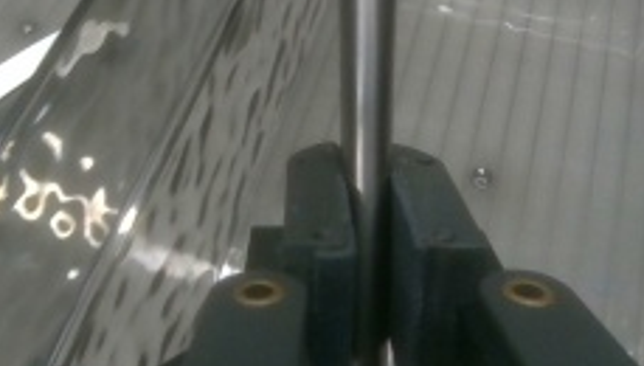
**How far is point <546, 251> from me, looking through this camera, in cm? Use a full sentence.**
Relative to the camera, point <546, 251> sits at a depth of 20.4 cm.

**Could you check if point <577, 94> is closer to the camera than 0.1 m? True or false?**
False.

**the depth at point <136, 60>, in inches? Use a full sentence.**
Seen from the camera, point <136, 60> lies at a depth of 7.4 in.

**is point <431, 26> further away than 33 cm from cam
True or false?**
False.

